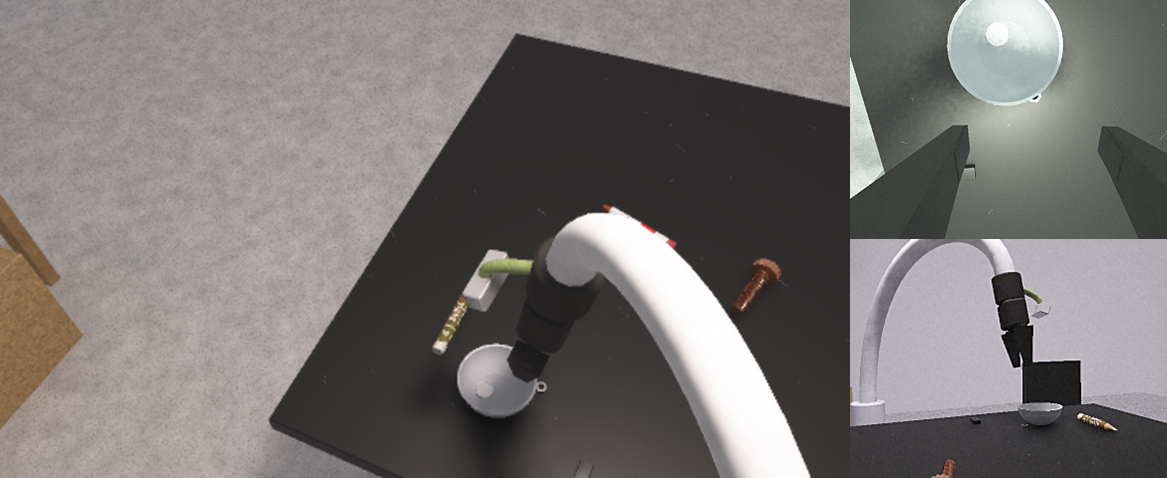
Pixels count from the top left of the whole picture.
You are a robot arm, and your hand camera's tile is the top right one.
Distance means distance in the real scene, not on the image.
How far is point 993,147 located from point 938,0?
0.160 meters

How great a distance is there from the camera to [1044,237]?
0.312 metres

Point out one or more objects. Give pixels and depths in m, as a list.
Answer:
- bowl [1012,59]: 0.229 m
- coin [997,33]: 0.218 m

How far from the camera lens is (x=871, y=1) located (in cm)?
20.7

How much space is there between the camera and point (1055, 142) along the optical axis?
0.877 feet

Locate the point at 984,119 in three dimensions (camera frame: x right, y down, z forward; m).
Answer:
(-0.026, 0.000, 0.251)

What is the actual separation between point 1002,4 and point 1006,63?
0.055 m

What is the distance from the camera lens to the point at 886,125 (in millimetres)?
245

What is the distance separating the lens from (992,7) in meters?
0.203

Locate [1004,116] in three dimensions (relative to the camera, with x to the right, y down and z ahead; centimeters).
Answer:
(-0.4, -0.4, 25.2)

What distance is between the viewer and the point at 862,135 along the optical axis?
1.091 metres

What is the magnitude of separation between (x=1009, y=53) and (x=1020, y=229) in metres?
0.225

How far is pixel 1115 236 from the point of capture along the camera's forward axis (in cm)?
32.1

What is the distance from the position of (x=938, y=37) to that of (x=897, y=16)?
4.0 centimetres

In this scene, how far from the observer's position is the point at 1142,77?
0.250 meters
